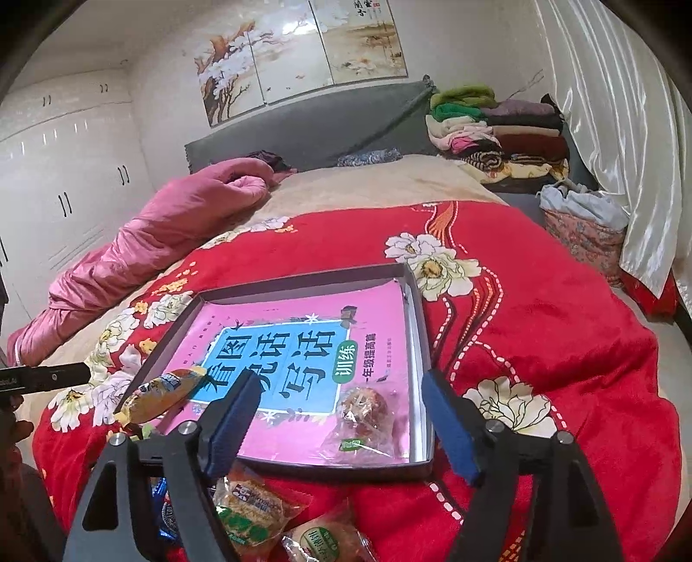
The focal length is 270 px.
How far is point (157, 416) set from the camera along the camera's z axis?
0.193m

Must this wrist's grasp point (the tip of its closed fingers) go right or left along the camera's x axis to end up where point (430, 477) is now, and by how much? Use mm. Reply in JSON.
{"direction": "right", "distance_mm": 51}

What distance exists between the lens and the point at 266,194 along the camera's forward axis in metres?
1.180

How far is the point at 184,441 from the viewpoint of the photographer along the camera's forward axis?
2.42 inches

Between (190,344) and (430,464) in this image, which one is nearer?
(430,464)

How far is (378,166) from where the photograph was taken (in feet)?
4.381

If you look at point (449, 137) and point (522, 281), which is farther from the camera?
point (449, 137)

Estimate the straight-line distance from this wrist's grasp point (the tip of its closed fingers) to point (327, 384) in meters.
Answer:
0.095

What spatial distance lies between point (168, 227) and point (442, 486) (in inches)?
34.03

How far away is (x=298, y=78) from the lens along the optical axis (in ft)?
5.250

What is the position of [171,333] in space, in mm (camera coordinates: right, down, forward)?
(-226, 40, 297)

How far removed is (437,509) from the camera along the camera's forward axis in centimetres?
11.2

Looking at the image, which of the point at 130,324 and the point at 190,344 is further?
the point at 130,324

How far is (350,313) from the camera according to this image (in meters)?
0.289

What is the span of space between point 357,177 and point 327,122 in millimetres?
993

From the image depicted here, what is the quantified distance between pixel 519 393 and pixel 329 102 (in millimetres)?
2172

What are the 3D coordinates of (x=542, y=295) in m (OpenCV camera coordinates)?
(0.205, -0.008, 0.218)

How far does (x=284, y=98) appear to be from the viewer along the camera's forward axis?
171.0 centimetres

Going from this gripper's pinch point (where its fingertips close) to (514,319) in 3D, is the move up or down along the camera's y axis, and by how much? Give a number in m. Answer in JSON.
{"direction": "up", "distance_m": 0.021}

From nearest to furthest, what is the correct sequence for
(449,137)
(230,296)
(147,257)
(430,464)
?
(430,464) < (230,296) < (147,257) < (449,137)

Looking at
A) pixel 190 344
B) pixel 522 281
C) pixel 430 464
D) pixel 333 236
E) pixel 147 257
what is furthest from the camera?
pixel 147 257

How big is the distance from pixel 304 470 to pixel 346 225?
1.557ft

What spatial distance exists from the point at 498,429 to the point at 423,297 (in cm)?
22.5

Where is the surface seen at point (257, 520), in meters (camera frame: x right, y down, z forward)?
(-0.048, 0.123, 0.106)

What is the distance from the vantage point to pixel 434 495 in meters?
0.118

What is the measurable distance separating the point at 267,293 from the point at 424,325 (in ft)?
0.715

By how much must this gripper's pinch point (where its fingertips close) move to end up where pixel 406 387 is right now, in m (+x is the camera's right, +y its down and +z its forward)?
(0.048, 0.029, 0.067)
